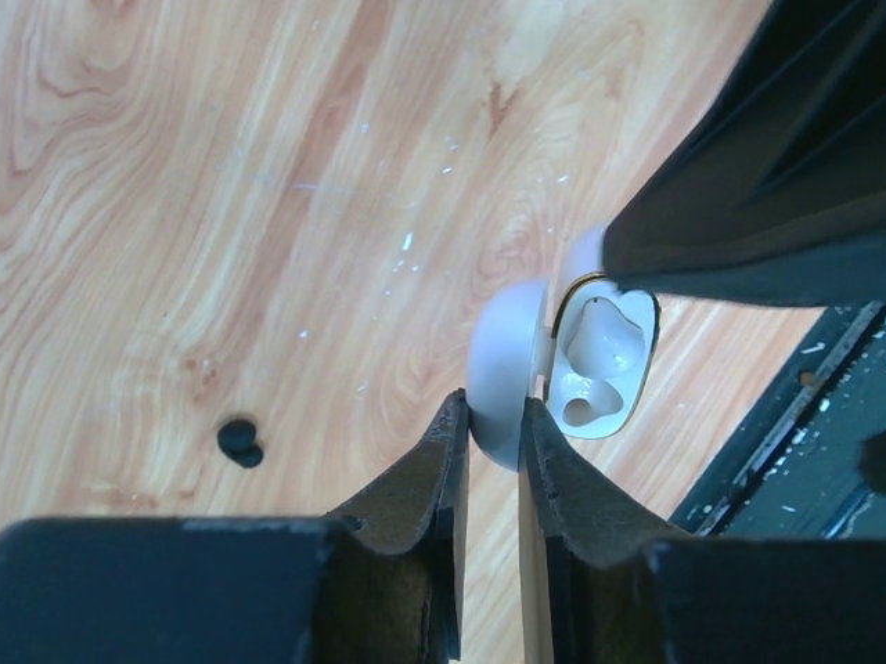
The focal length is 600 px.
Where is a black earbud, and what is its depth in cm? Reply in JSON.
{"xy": [240, 441], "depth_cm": 30.6}
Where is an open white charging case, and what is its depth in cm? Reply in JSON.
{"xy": [604, 363], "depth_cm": 12.8}
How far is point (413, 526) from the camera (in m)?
0.07
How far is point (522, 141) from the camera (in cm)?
27.4
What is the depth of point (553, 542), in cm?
6.6
